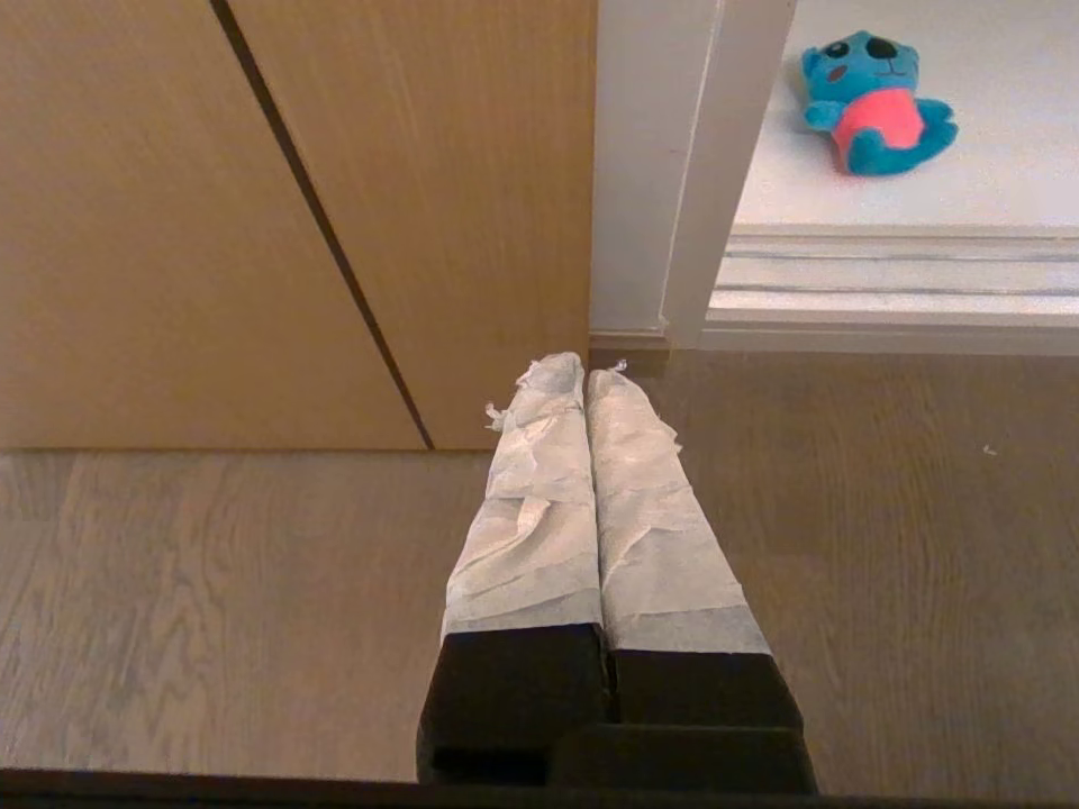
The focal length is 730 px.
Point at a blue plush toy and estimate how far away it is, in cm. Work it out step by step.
Pixel: (894, 130)
Edges: (834, 42), (911, 168)
Size in pixels = sqrt((911 - 834)**2 + (168 - 42)**2) = 148 px
Physical size ~ 15.2 cm
Depth = focal length * physical size / size in pixels = 730 * 15.2 / 148 = 75.0 cm
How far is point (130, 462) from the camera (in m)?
0.768
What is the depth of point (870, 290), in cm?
71.4
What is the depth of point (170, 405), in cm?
64.8
